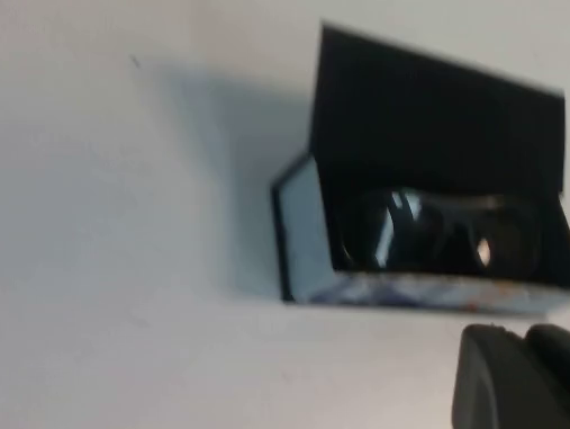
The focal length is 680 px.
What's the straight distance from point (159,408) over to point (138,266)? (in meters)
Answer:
0.059 meters
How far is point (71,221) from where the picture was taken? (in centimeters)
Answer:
26.6 centimeters
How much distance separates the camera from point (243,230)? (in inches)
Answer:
11.8 inches
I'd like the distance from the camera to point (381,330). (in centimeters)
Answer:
29.6 centimeters
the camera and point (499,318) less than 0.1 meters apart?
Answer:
nope
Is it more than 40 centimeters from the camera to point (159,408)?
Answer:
nope
